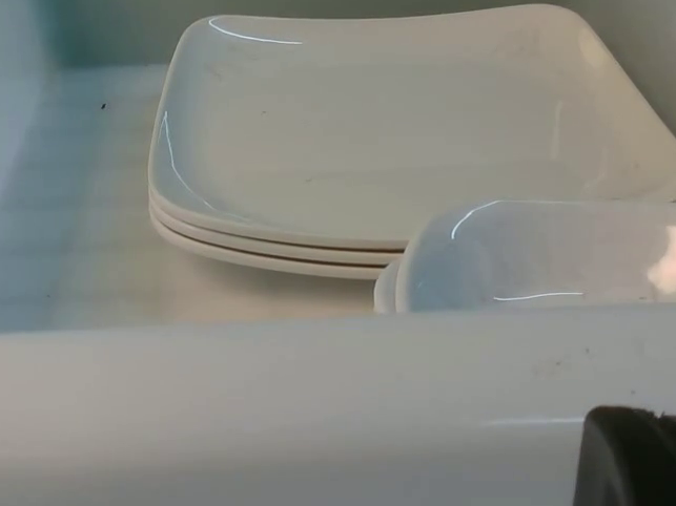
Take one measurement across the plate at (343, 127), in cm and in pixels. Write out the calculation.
True size ≈ 23.9 cm
Opposite edges: (154, 138), (660, 121)
Apparent size = √((660 - 154)² + (138 - 121)²) = 506 px
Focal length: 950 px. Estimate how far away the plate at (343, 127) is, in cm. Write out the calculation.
Depth = focal length × true size / apparent size = 950 × 23.9 / 506 = 44.9 cm
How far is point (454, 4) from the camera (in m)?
0.603
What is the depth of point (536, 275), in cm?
34.1
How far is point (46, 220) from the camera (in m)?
0.452
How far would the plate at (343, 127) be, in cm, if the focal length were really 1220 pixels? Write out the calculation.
Depth = focal length × true size / apparent size = 1220 × 23.9 / 506 = 57.6 cm
